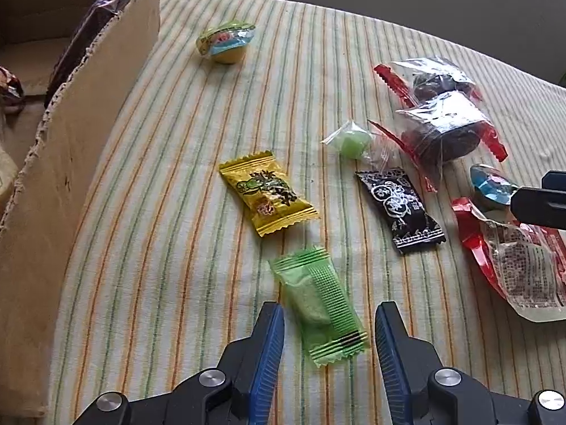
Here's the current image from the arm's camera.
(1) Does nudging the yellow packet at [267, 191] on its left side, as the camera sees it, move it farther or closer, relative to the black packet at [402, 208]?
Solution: Closer
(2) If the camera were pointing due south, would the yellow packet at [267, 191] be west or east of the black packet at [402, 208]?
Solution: East
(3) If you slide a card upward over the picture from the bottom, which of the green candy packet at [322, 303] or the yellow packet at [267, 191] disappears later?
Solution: The yellow packet
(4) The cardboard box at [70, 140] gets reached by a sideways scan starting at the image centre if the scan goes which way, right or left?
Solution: Left
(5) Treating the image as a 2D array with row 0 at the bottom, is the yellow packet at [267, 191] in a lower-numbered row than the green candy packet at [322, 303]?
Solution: No
